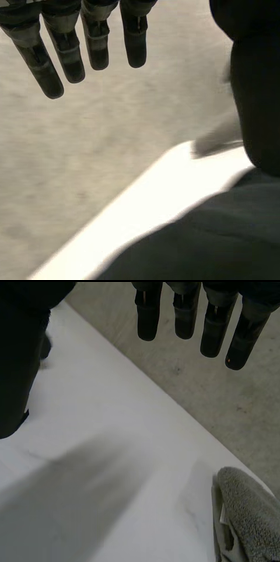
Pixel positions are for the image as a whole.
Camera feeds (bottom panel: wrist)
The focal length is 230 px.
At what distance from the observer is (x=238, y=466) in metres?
0.62

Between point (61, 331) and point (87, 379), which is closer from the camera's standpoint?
point (87, 379)

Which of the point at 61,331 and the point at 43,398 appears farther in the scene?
the point at 61,331

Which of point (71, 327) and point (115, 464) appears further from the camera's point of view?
point (71, 327)

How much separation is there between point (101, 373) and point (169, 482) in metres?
0.27

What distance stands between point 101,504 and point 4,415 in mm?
128

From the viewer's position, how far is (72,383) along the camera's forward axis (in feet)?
1.25

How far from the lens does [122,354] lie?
27.62 inches

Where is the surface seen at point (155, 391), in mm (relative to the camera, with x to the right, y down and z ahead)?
(43, -85, 640)

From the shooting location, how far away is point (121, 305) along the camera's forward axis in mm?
678

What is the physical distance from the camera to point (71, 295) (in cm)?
73.0

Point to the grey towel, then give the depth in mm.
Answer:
[255, 523], 283 mm

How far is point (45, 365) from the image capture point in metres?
0.37

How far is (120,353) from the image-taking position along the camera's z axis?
69.8cm

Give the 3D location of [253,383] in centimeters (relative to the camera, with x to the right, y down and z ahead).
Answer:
(29.8, -10.2, 60.2)

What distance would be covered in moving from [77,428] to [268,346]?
52.0 centimetres

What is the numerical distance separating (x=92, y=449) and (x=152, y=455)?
4.55 inches

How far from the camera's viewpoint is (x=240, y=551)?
270 millimetres
